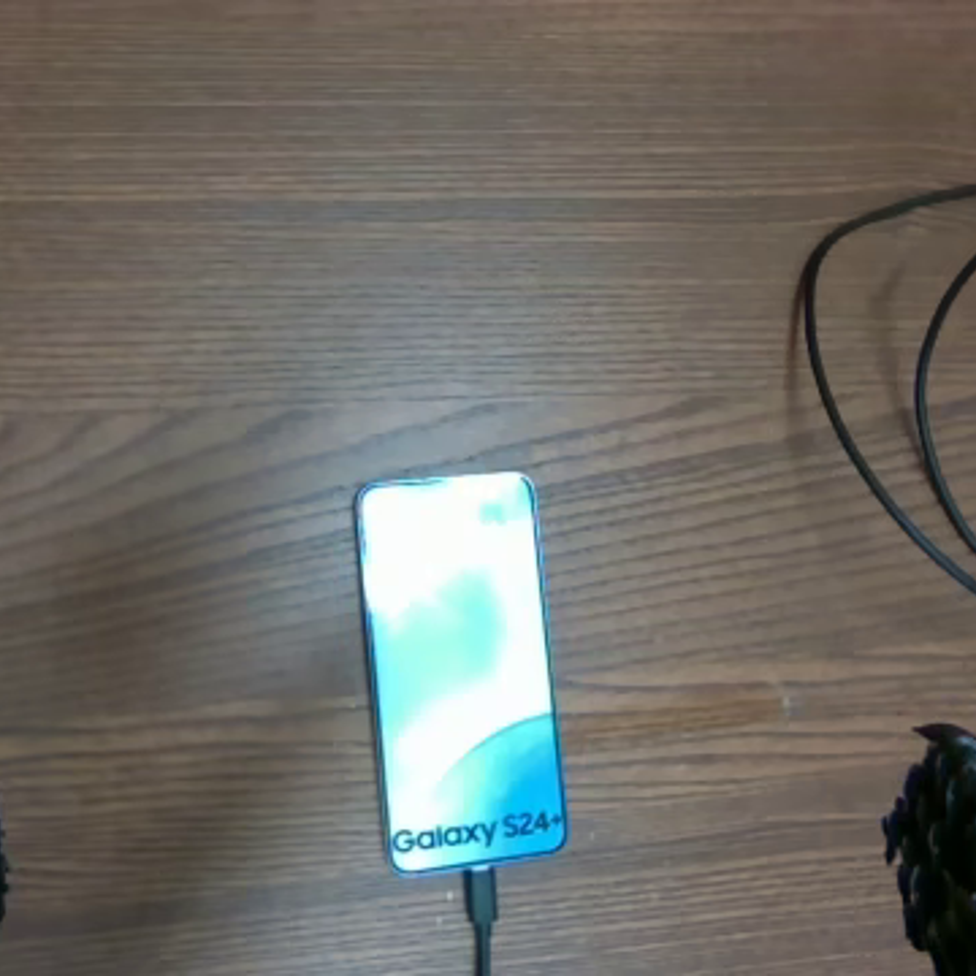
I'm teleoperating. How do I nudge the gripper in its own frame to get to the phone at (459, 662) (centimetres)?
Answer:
1.5 to the right; 15.1 down; 22.4 forward
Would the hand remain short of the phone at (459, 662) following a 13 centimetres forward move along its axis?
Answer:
Yes.
